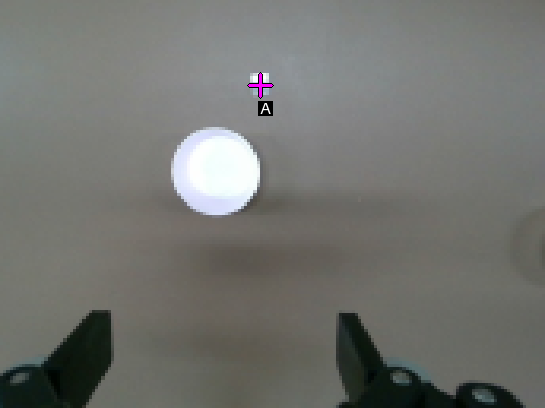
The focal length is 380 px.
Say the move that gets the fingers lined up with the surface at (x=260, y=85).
right by 3cm, then up by 16cm
